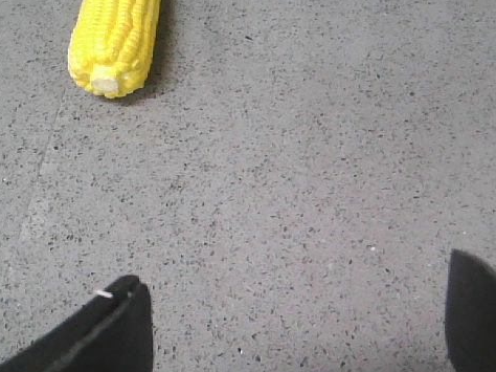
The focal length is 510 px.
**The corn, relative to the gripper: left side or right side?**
left

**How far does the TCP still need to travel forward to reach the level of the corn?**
approximately 0.219 m

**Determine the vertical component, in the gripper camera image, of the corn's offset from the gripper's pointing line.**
up: 0.025 m

